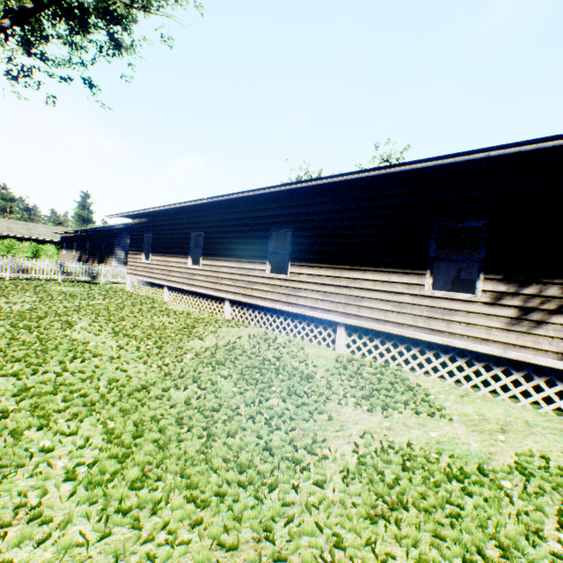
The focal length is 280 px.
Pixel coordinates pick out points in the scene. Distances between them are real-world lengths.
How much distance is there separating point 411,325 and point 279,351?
321 cm

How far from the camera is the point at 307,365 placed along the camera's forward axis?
6.33 m

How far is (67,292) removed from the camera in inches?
534

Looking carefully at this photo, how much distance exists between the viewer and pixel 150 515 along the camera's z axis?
2.24 m

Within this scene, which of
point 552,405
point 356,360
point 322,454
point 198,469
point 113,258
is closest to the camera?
point 198,469

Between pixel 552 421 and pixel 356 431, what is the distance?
143 inches

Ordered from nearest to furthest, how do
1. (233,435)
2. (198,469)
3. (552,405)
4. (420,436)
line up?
(198,469)
(233,435)
(420,436)
(552,405)

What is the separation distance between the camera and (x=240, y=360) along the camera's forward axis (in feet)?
20.1

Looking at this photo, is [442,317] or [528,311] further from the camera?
[442,317]

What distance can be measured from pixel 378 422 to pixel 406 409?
2.79 ft

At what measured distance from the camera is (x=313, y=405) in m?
4.48

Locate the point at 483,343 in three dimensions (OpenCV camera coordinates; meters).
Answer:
(3.99, 1.23, 5.57)

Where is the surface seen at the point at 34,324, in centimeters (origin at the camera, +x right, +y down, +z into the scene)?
(-656, 113, 748)

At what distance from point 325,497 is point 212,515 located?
970mm

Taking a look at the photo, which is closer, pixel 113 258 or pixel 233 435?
pixel 233 435

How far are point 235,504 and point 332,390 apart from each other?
2.96 metres

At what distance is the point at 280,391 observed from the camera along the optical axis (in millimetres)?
4855

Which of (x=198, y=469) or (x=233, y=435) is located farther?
(x=233, y=435)

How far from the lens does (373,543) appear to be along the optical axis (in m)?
2.18

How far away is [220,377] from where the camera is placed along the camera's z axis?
5.23m

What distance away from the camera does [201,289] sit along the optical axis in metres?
12.0

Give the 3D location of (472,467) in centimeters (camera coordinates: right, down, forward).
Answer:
(219, 213, 322)

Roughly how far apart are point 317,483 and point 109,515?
176 centimetres
